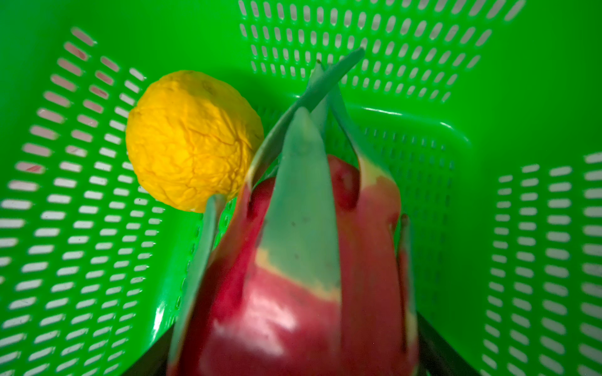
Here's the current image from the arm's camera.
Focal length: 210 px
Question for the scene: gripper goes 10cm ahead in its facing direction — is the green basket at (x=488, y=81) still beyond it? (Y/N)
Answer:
N
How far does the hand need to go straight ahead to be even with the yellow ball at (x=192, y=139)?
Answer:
Still 3cm.
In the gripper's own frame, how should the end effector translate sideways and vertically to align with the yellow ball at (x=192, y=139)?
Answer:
To line the gripper up with the yellow ball at (x=192, y=139) in its own frame, it should move 5cm left and 6cm up.
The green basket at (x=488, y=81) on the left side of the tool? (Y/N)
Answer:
N
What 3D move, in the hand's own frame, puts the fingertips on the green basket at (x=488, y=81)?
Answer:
It's 10cm right, 8cm up and 6cm forward in the gripper's frame.
